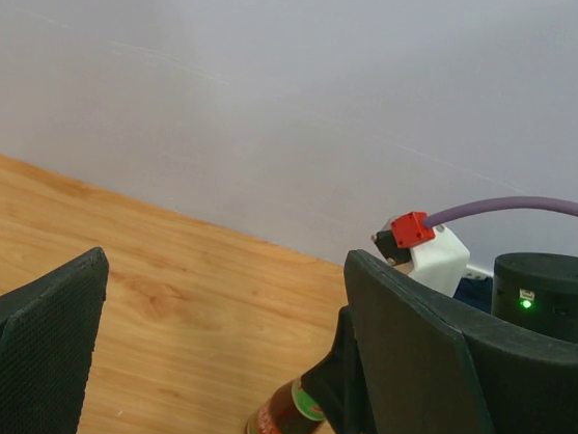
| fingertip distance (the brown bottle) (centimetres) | 33.0 |
